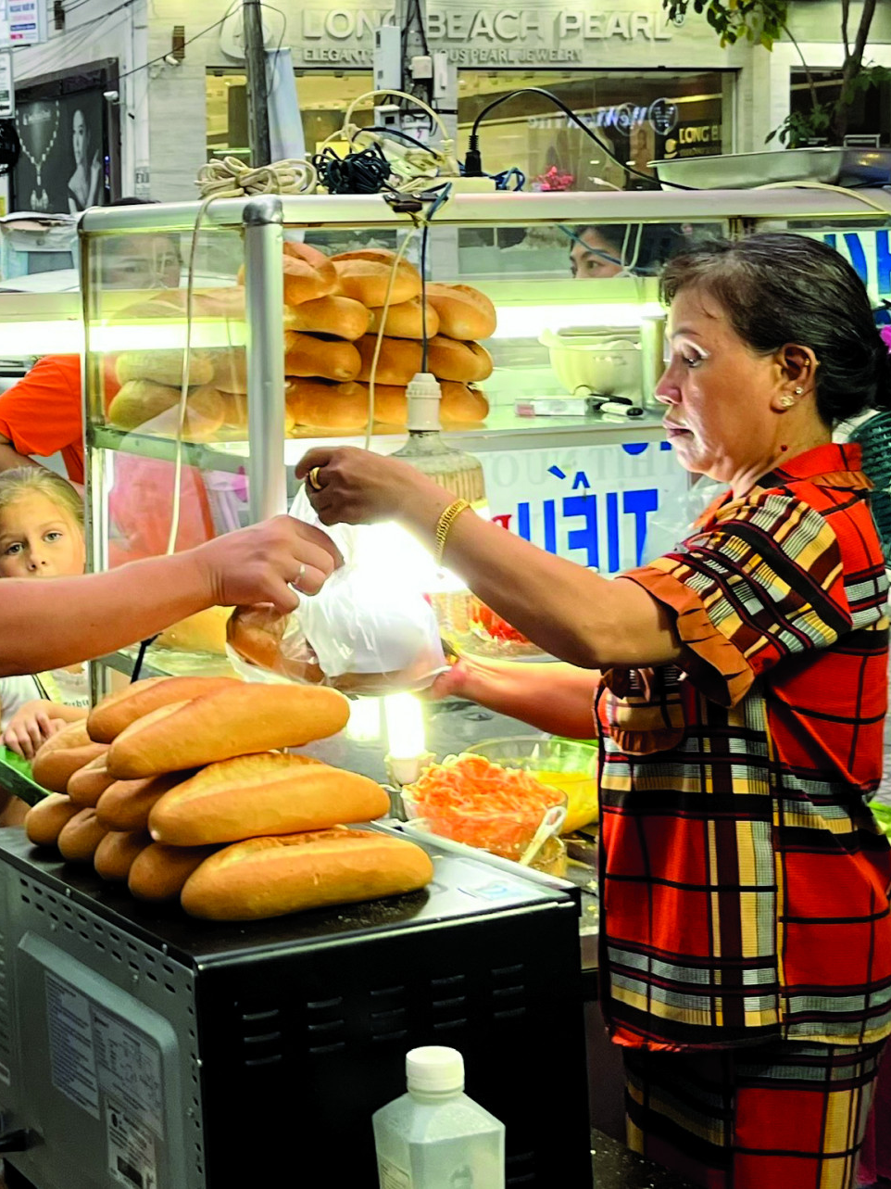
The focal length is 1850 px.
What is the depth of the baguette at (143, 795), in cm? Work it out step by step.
Edges: (96, 815), (194, 773)
Actual size across the view ≈ 12.9 cm
Size in the image = sqrt((194 - 96)^2 + (815 - 773)^2) = 107 px
Distance = focal length * actual size / size in the image = 1850 * 12.9 / 107 = 223.0 cm
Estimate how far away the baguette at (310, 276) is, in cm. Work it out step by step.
Edges: (299, 241), (299, 304)
Actual size across the view ≈ 10.6 cm
Size in the image = 304 - 241 = 63 px
Distance = focal length * actual size / size in the image = 1850 * 10.6 / 63 = 311.3 cm
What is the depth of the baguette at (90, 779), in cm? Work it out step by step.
Edges: (106, 751), (79, 807)
Actual size across the view ≈ 8.1 cm
Size in the image = sqrt((106 - 79)^2 + (807 - 751)^2) = 62 px
Distance = focal length * actual size / size in the image = 1850 * 8.1 / 62 = 241.7 cm
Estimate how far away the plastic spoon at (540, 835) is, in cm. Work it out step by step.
Edges: (562, 804), (527, 866)
Actual size across the view ≈ 12.5 cm
Size in the image = sqrt((562 - 527)^2 + (866 - 804)^2) = 71 px
Distance = focal length * actual size / size in the image = 1850 * 12.5 / 71 = 325.7 cm
